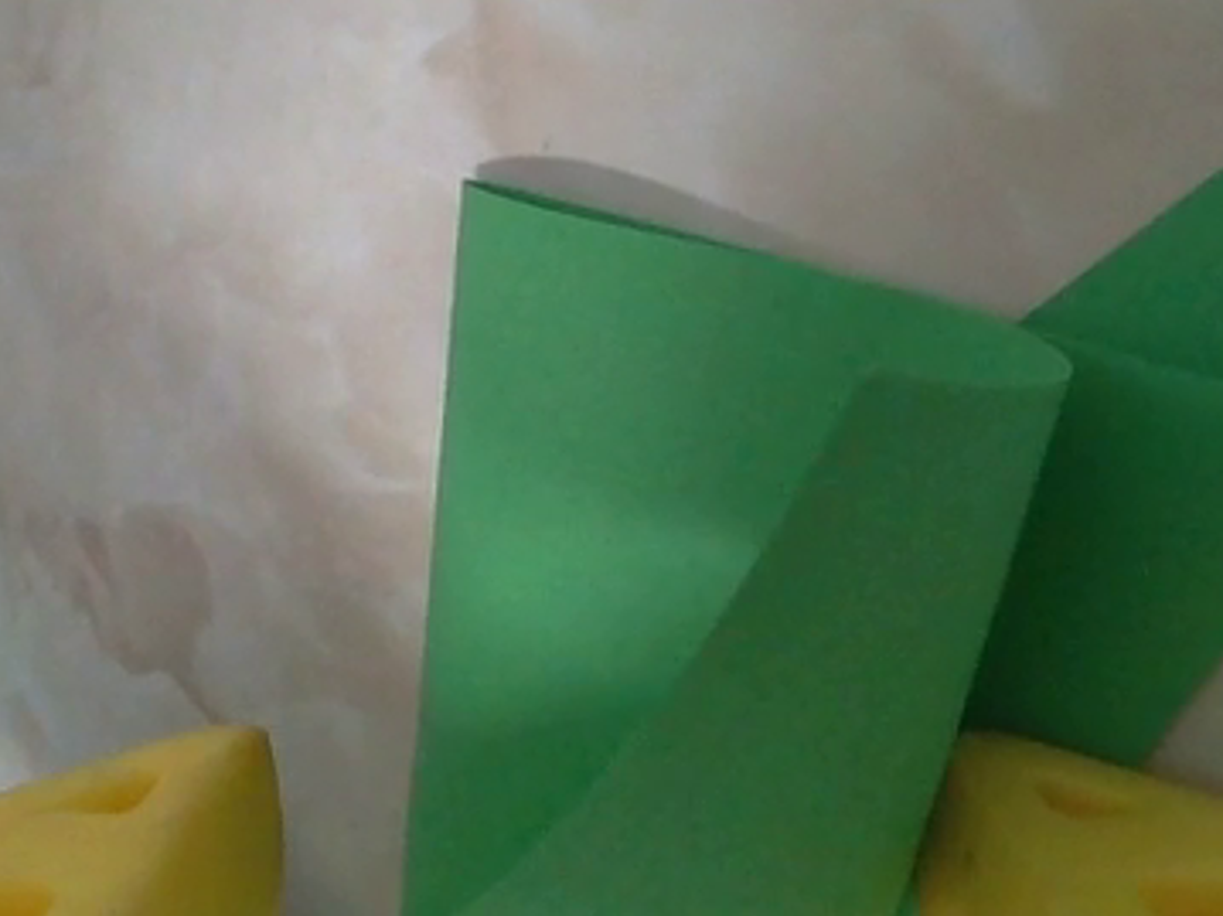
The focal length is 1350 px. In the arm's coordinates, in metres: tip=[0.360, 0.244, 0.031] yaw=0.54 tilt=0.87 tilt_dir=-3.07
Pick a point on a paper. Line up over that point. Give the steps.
Paper: at (747, 481)
Going straight down, the gripper lands at: (602, 796)
Offset right in the image ~ -0.001 m
Offset up in the image ~ 0.019 m
Image right, in the arm's axes = (cos(yaw), sin(yaw)) = (cos(0.54), sin(0.54)) = (0.858, 0.514)
Image up, in the arm's axes = (-sin(yaw), cos(yaw)) = (-0.514, 0.858)
Move = offset right * image right + offset up * image up = -0.001 * (0.858, 0.514) + 0.019 * (-0.514, 0.858) = (-0.011, 0.016) m
Goal = tip + move = (0.360, 0.244) + (-0.011, 0.016) = (0.349, 0.260) m
Distance to move = sqrt((-0.011)**2 + 0.016**2) = 0.019 m
Already lined up (within 0.02 m)? 0.019 < 0.02, so yes
